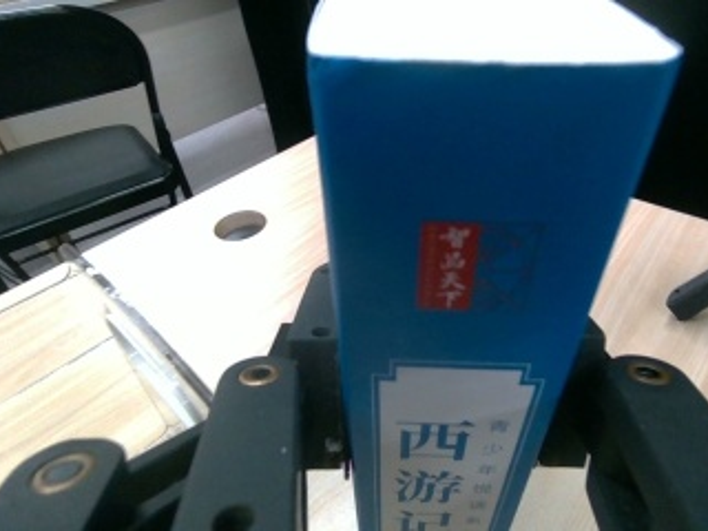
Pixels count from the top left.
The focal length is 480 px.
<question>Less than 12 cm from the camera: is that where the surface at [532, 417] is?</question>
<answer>Yes</answer>
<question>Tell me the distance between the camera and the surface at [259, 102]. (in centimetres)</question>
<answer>182.2 cm</answer>
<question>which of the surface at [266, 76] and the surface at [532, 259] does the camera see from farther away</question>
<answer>The surface at [266, 76]</answer>
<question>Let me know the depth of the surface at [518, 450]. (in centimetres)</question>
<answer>7.4 cm</answer>
